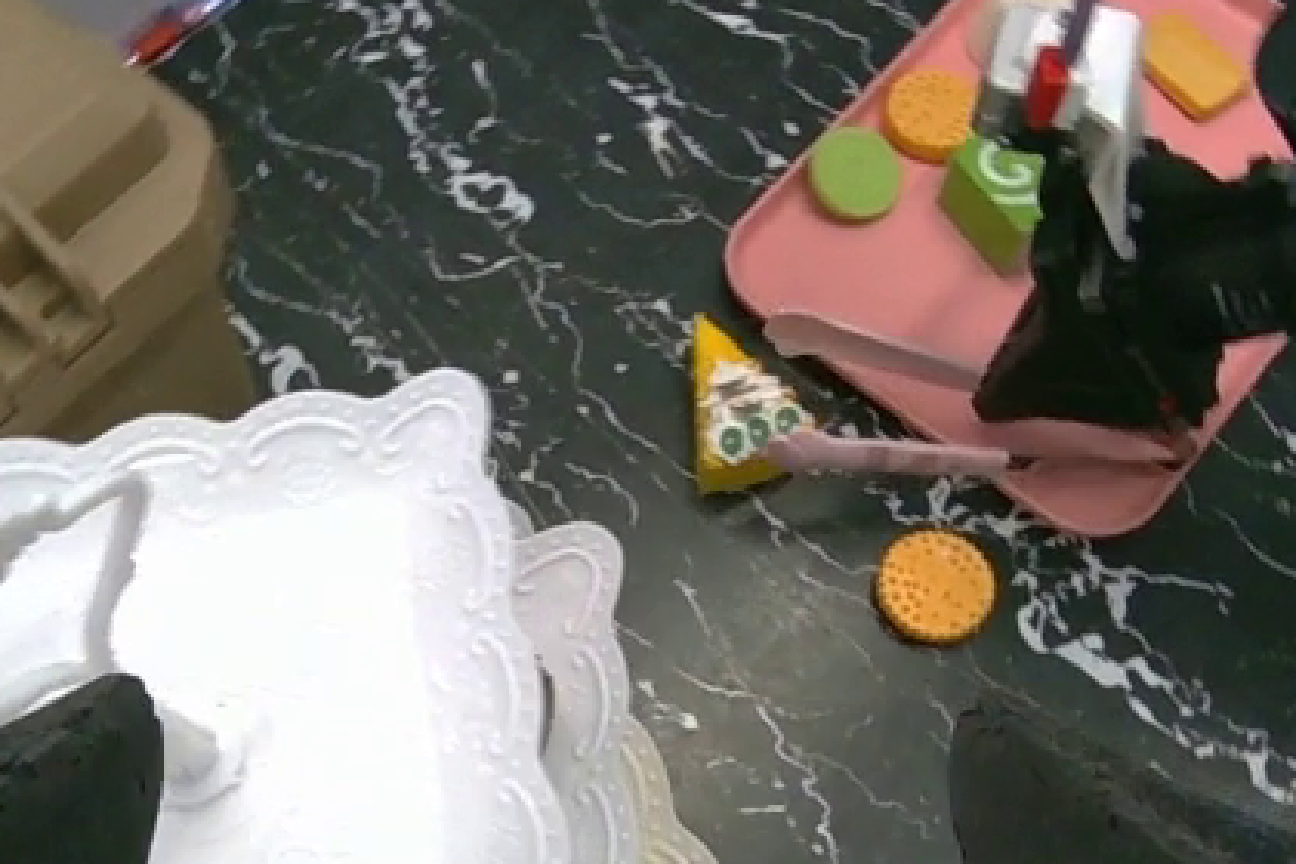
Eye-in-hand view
<question>In normalised coordinates running from -1 at the left edge to +1 at the right edge, is the top plate seen at x=254, y=563's horizontal coordinate negative or positive?</question>
<answer>Negative</answer>
<question>For a person standing where the camera is and facing the same way, which hand, right or left, is nearer to the green biscuit seen at x=853, y=171?</question>
<answer>Right</answer>
